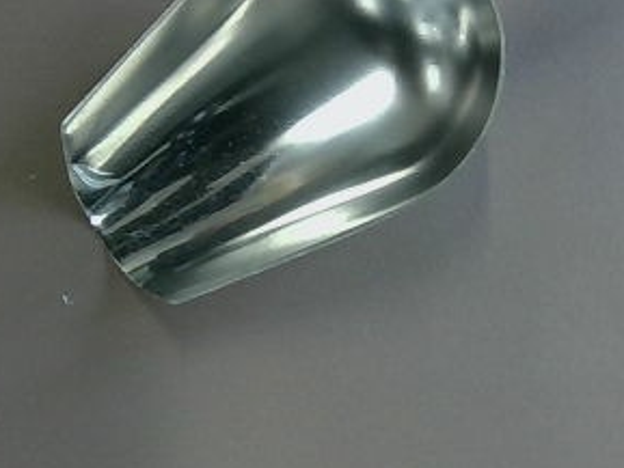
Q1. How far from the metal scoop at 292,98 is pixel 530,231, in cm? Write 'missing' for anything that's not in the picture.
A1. roughly 9.4 centimeters

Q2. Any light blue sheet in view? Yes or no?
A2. no

